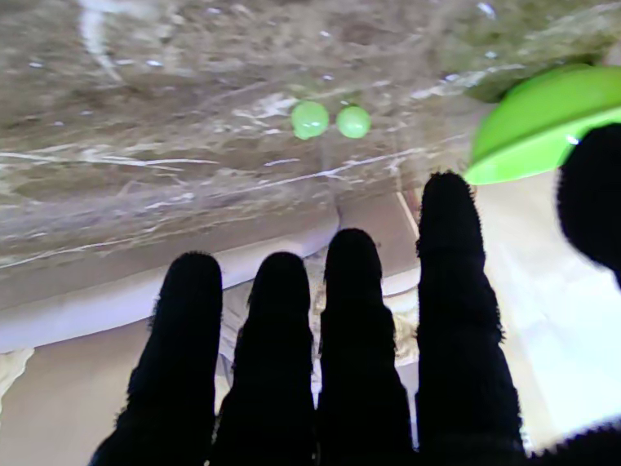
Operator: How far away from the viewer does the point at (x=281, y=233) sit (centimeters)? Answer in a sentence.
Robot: The depth of the point at (x=281, y=233) is 55.8 cm.
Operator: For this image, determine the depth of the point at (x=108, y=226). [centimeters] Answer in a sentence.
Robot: The estimated depth of the point at (x=108, y=226) from the camera is 40.9 cm.
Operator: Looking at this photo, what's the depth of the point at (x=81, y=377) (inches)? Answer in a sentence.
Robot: From where the picture was taken, the point at (x=81, y=377) is about 19.7 in away.
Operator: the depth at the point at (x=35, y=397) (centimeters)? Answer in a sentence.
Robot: Seen from the camera, the point at (x=35, y=397) lies at a depth of 48.6 cm.
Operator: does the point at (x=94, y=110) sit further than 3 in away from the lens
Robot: Yes.
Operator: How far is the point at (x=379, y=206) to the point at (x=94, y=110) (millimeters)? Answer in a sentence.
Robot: distance from the point at (x=379, y=206) to the point at (x=94, y=110) is roughly 450 mm
